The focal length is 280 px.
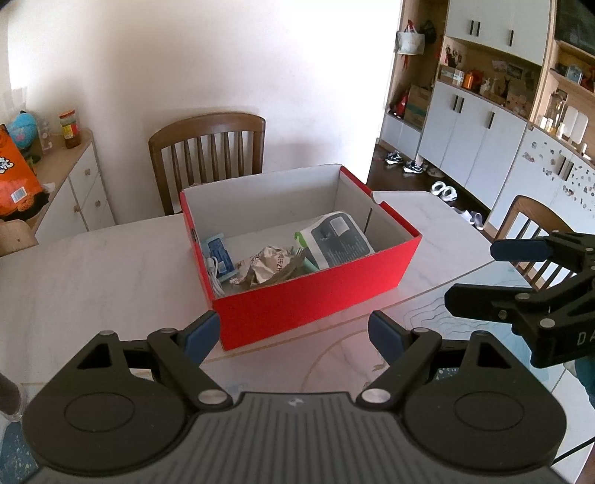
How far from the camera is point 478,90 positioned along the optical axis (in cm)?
179.5

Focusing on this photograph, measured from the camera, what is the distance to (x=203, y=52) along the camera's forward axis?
2.580 ft

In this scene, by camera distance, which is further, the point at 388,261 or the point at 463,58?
the point at 463,58

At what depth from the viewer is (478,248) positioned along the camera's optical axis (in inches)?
20.48

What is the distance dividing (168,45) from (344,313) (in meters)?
1.01

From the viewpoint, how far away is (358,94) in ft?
3.65

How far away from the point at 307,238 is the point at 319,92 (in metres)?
0.92

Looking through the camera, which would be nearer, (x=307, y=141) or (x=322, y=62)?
(x=322, y=62)

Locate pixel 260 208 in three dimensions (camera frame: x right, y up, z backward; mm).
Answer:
(-56, 66, -462)

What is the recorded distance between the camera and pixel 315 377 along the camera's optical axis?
30.6 cm

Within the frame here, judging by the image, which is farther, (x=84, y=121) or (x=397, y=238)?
(x=84, y=121)

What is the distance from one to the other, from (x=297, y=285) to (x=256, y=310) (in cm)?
5.0

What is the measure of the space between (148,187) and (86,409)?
1207mm

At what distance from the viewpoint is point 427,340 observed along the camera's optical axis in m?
0.09

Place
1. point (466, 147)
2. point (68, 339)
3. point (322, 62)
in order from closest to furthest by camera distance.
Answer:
point (68, 339) < point (322, 62) < point (466, 147)

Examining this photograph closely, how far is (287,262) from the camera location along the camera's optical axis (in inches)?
13.03

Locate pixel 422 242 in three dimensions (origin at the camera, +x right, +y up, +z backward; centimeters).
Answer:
(25.4, 1.0, -51.3)

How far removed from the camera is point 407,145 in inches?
103.17

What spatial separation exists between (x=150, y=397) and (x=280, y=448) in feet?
0.11

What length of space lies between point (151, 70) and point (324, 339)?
40.23 inches

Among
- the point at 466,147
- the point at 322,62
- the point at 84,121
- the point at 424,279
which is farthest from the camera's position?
the point at 466,147

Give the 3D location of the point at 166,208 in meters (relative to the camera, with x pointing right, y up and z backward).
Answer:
(-0.502, 0.156, -1.008)

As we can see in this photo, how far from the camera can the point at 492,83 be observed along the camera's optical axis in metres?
1.67
